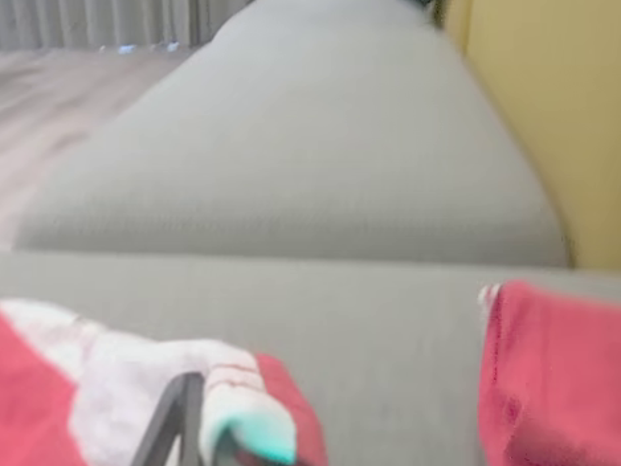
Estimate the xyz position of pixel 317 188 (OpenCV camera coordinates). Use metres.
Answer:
(0.005, -0.041, 0.649)

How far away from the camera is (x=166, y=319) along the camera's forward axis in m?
0.361

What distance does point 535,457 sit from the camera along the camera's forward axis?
8.39 inches

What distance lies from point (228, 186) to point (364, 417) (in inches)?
16.11

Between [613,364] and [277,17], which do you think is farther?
[277,17]

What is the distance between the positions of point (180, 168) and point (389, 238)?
22.9cm

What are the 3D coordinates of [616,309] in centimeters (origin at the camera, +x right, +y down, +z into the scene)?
(11.9, 3.1, 27.5)

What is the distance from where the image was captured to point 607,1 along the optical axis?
676 millimetres

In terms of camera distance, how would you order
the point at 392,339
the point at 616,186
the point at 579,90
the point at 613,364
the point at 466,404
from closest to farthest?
the point at 613,364
the point at 466,404
the point at 392,339
the point at 616,186
the point at 579,90

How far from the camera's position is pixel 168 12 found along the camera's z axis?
3714 mm

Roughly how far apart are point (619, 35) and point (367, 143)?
0.234 meters

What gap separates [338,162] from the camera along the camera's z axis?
0.692 m

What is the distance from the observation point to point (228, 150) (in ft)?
2.356

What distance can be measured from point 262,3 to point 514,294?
201.5cm

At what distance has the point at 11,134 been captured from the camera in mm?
2185

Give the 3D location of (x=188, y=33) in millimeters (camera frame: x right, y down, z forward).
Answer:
(-672, -1075, 3695)

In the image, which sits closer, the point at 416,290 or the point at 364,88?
the point at 416,290

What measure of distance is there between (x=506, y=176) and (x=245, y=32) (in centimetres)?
98.5

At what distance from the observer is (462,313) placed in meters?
0.377

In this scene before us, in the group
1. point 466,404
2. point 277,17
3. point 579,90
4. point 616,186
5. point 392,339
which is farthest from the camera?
point 277,17

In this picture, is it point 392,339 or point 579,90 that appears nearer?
point 392,339

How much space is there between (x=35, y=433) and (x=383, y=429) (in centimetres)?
15.0

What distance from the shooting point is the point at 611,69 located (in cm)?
63.8
